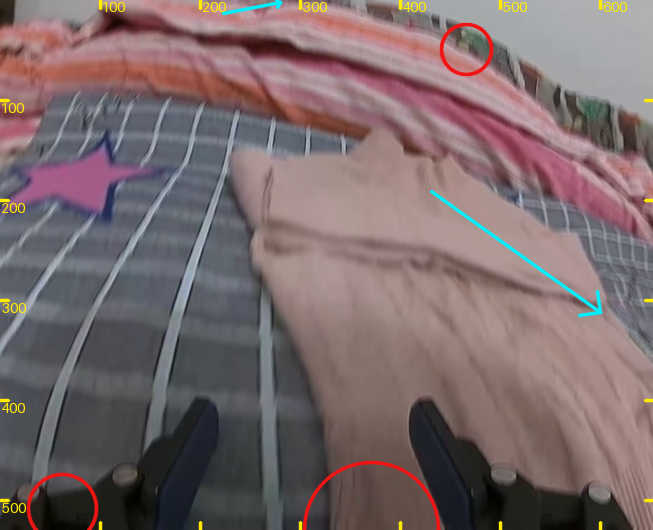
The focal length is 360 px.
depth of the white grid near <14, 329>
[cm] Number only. 11.5
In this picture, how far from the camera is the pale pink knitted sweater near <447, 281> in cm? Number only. 23.6
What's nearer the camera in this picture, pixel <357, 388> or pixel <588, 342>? pixel <357, 388>
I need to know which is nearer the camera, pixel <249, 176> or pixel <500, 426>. pixel <500, 426>
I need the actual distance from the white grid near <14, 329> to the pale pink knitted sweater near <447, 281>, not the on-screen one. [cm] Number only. 25.8
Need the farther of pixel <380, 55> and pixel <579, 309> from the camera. pixel <380, 55>
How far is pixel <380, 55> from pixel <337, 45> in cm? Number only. 5.3
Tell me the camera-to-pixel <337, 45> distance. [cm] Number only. 37.6
